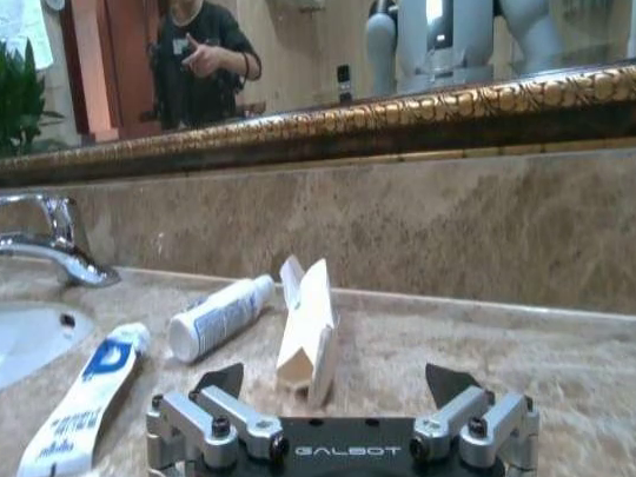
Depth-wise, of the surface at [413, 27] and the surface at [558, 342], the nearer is the surface at [558, 342].
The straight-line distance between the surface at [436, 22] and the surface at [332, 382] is 104.7 centimetres.
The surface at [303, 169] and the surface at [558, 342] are 32.4 centimetres apart.
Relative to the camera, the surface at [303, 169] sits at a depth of 51.5 centimetres.
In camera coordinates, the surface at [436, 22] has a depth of 113.9 centimetres.
